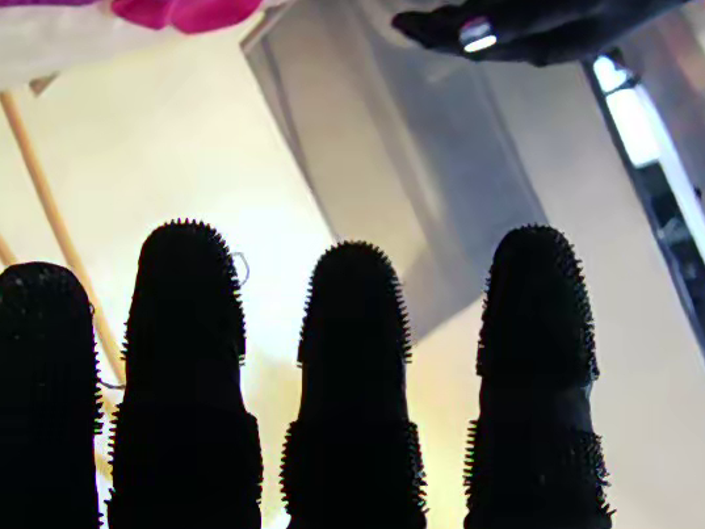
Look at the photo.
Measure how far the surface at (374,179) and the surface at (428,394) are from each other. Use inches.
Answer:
9.9
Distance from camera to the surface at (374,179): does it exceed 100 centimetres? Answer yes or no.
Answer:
no
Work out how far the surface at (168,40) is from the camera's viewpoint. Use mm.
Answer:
686
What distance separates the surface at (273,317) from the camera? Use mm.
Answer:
709
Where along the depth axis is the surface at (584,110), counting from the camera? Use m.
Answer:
1.078
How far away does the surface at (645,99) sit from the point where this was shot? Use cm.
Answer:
145.5
